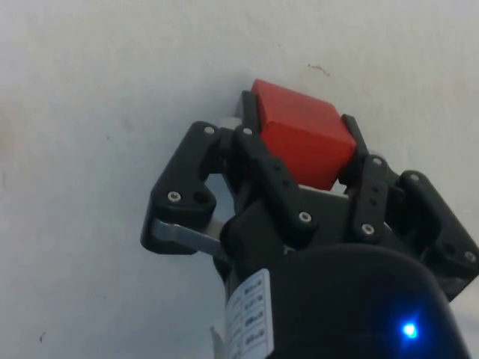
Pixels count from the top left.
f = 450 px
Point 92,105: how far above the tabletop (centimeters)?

0.0

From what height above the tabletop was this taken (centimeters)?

28.2

